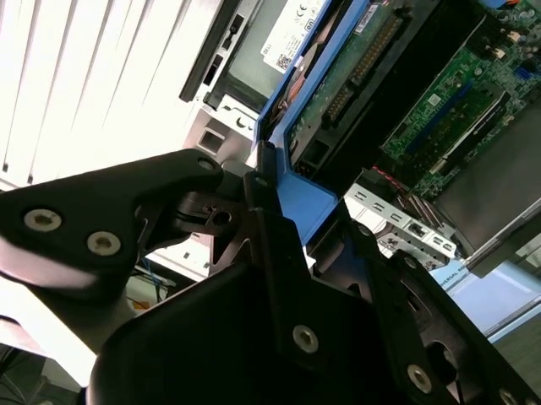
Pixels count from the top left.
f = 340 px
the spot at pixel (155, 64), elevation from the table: 0.000 m
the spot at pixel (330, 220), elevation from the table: 0.331 m
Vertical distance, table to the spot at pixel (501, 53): 0.021 m
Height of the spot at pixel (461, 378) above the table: 0.389 m
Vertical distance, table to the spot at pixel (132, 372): 0.419 m
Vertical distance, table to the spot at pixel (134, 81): 0.000 m
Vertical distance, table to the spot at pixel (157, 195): 0.374 m
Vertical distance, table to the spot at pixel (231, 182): 0.345 m
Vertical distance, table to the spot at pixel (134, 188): 0.377 m
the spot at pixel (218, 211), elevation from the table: 0.358 m
